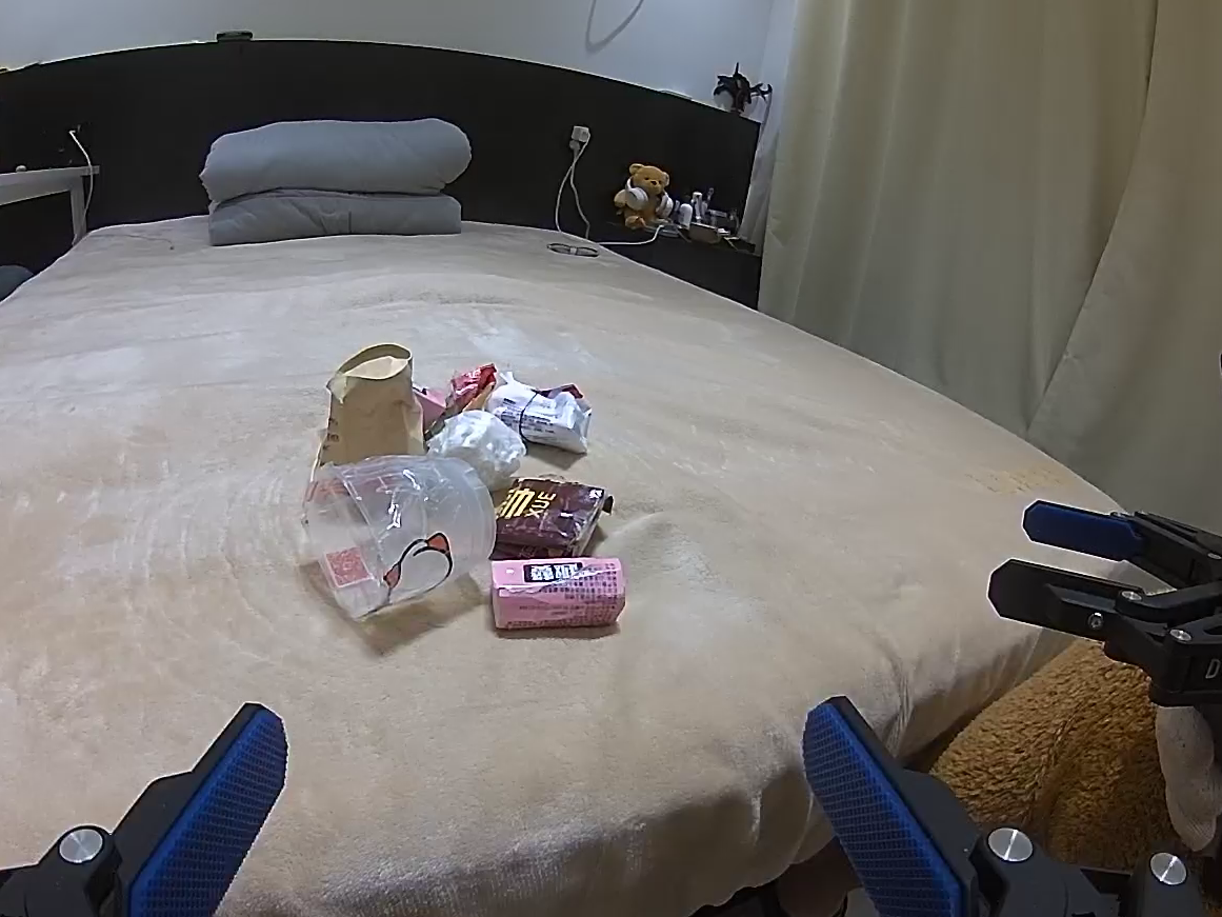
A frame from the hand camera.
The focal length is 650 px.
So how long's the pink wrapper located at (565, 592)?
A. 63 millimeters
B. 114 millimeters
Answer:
A.
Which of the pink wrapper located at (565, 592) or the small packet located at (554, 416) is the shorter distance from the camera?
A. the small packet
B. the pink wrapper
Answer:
B.
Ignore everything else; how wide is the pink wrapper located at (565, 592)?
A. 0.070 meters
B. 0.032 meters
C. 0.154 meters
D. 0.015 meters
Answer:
B.
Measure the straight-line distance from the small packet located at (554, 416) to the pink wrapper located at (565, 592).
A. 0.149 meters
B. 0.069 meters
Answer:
A.
